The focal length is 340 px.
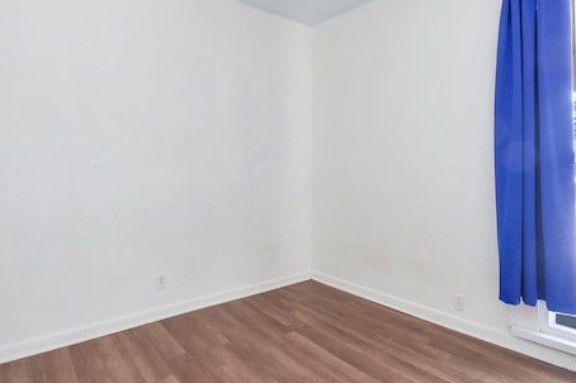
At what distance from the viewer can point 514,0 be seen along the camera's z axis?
7.15 feet

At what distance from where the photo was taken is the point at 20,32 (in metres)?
2.32

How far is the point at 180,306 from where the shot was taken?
303cm

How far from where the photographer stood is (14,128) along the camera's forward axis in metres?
2.32

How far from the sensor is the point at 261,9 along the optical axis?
3501 mm

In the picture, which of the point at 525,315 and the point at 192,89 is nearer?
the point at 525,315

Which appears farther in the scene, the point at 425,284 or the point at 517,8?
the point at 425,284

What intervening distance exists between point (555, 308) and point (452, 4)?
2292 millimetres

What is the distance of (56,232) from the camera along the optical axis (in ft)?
8.14

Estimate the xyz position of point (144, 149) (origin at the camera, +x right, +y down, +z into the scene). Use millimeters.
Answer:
(-1161, -348, 2828)

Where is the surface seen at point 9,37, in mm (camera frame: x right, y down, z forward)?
(-1800, -1003, 2284)

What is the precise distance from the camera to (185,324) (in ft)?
9.28

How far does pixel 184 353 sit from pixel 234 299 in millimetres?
955

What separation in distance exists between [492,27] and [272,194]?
2409mm

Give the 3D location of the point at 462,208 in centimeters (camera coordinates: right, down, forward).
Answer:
(135, 13, 260)

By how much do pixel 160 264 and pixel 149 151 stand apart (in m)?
0.94

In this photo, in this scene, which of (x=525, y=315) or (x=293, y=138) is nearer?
(x=525, y=315)

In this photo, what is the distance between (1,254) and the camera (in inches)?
90.5

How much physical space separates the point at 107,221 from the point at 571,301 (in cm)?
318

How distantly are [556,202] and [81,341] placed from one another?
10.9 ft

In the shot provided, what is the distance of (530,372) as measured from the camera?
2.05 metres

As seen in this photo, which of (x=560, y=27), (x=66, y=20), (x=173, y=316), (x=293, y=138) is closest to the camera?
(x=560, y=27)

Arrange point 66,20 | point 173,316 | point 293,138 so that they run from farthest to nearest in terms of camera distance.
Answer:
point 293,138, point 173,316, point 66,20
